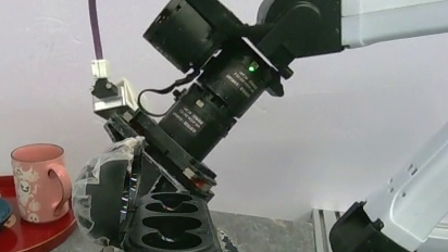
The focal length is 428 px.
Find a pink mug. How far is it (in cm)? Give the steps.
Pixel: (39, 183)
Opposite edges: (35, 143), (49, 221)
Span in pixels = sqrt((49 - 35)^2 + (221 - 143)^2) = 79 px
Physical span: about 13.9 cm
Distance = focal length * physical span / span in pixels = 428 * 13.9 / 79 = 75.3 cm
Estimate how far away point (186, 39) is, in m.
0.374
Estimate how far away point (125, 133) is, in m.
0.391
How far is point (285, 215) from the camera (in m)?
0.820
